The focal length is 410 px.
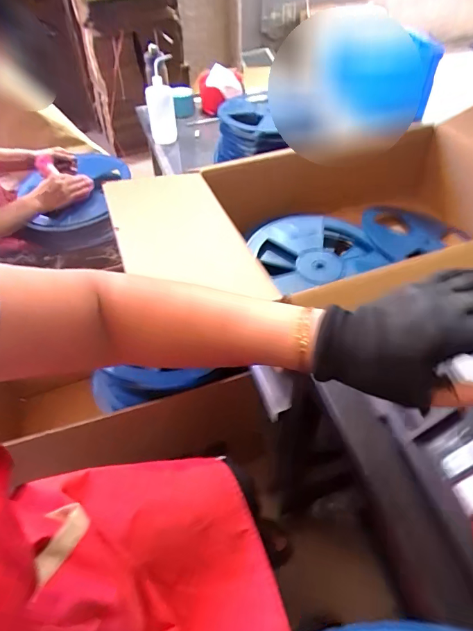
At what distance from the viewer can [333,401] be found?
1.577ft

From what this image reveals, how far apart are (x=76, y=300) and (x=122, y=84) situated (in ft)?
6.474

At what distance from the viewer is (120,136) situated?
2.146 m

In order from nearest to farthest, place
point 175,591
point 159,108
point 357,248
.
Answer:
point 175,591 → point 357,248 → point 159,108

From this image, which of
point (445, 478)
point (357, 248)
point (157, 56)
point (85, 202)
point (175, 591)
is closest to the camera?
point (445, 478)

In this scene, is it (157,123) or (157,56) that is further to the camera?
(157,123)

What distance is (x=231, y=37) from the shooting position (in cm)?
245.5

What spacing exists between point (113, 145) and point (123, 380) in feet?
6.151

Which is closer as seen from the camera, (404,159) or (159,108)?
(404,159)

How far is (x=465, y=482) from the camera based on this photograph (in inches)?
14.93

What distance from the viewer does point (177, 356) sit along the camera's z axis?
356 mm

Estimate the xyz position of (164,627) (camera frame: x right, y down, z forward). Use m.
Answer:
(-0.087, 0.373, 0.489)

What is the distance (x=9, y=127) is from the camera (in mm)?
1443

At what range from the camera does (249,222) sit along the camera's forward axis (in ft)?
4.435

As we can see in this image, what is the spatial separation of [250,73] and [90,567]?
8.695 feet

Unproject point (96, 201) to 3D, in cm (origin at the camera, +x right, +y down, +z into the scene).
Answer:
(-38.8, -31.5, 112.7)

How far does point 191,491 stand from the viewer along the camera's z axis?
0.566 metres

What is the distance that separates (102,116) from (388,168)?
1712 mm

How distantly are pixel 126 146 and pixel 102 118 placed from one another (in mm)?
196

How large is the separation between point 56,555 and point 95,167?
1079mm

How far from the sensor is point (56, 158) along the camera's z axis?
1.207 metres

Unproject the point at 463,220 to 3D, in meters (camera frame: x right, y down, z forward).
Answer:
(0.602, -0.251, 1.082)

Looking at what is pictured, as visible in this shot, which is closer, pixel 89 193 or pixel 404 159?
pixel 404 159
